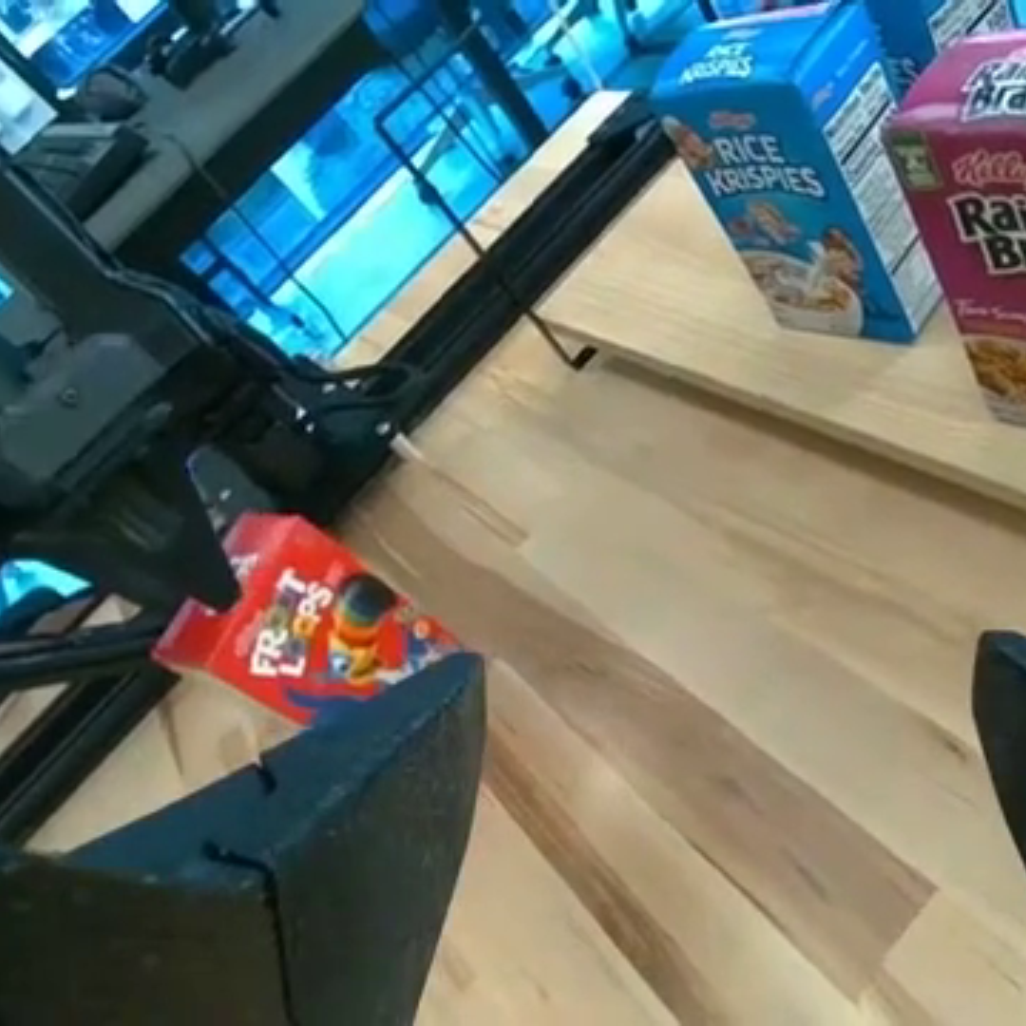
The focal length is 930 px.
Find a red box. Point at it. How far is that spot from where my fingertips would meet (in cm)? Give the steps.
Where the fingertips would meet: at (727, 672), depth: about 10.9 cm
Red box: at (317, 639), depth: about 39.8 cm
Ahead = object depth - fingertip depth = 39.8 - 10.9 = 28.9 cm
Right of the fingertips: about -14.8 cm
Down from the fingertips: about 3.5 cm
Total distance = sqrt(ahead^2 + right^2 + down^2) = sqrt(28.9^2 + (-14.8)^2 + 3.5^2) = 32.7 cm
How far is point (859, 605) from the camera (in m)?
0.376
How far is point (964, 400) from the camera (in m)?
0.348
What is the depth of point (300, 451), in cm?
59.8
